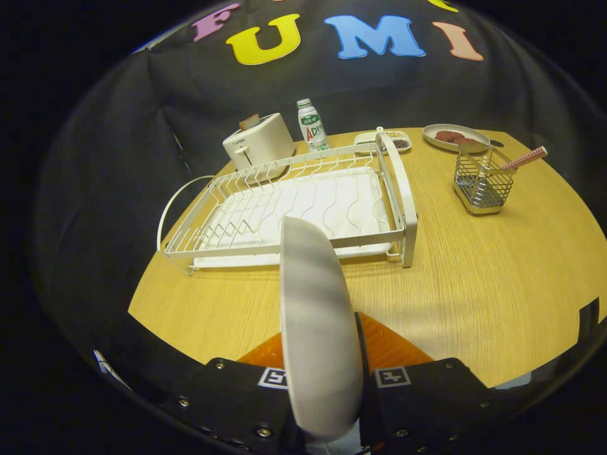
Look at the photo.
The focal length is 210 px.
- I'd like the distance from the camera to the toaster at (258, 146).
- 44.7 cm
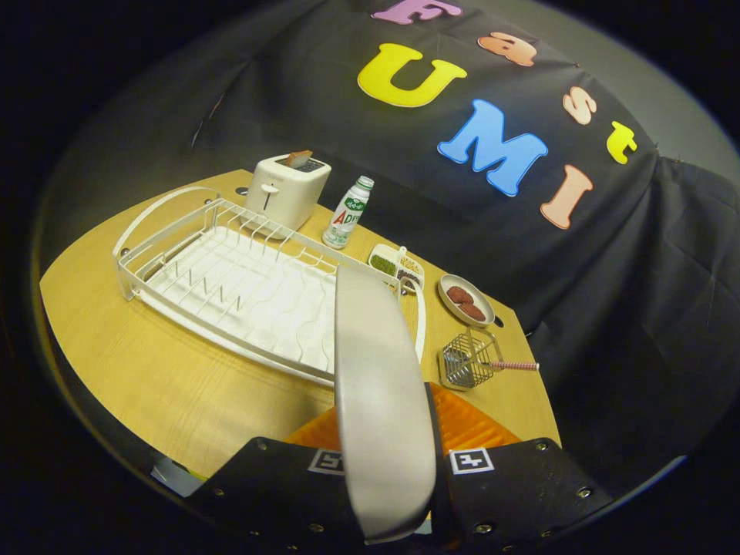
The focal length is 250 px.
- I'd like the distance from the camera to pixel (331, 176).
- 78.2 cm
